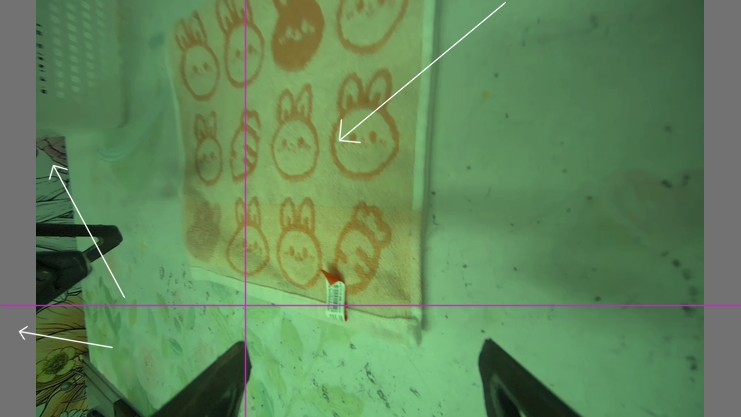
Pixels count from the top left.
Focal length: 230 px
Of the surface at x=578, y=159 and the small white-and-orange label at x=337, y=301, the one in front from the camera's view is the surface at x=578, y=159.
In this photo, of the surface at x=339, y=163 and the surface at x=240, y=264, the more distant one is the surface at x=240, y=264.
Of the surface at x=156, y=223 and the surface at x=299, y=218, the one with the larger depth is the surface at x=156, y=223.
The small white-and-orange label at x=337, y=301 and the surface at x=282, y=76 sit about 171 millimetres from each other.
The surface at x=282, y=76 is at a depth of 186 millimetres.
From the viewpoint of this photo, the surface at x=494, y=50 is 120 millimetres away.
